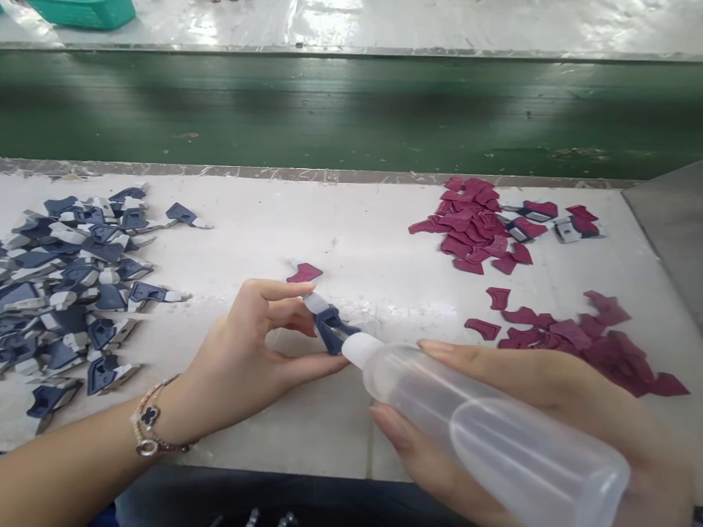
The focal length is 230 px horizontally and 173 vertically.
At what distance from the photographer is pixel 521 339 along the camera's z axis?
0.946ft

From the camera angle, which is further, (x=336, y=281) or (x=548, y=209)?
(x=548, y=209)

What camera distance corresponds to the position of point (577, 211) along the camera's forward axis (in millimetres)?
370

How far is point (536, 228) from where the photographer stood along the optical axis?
32.3cm

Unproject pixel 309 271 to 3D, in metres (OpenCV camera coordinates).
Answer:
(-0.046, 0.012, 0.245)

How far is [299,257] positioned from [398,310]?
5.29 inches

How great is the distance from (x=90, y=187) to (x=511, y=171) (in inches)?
23.88

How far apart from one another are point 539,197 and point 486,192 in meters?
0.07

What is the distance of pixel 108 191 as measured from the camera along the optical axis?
241mm

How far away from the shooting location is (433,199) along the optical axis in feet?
1.10

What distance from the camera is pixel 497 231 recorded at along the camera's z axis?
327 millimetres

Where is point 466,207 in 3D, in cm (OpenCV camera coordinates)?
(14.0, -9.5, 33.2)

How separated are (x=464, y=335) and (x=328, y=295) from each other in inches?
5.86

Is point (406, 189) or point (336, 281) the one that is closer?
point (336, 281)

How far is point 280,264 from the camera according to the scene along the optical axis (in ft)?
0.86

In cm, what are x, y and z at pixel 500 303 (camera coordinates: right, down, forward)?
(15.6, 5.8, 30.0)

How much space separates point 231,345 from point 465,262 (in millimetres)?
278

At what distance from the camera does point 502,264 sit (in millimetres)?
318

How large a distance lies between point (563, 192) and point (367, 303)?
1.112ft

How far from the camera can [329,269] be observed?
0.888 feet

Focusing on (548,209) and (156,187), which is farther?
(548,209)
